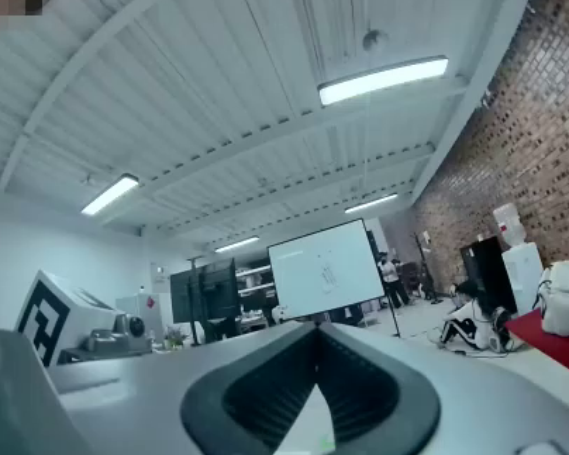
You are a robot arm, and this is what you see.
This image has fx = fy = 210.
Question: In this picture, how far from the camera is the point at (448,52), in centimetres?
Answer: Around 138.3 centimetres.

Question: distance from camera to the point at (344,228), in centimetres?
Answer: Around 231.1 centimetres.

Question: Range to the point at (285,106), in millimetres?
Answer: Around 2062 millimetres.

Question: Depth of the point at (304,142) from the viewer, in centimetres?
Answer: Around 270.4 centimetres.

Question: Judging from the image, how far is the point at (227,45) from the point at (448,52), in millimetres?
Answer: Around 2143 millimetres.

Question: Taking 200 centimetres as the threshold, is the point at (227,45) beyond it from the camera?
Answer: No.

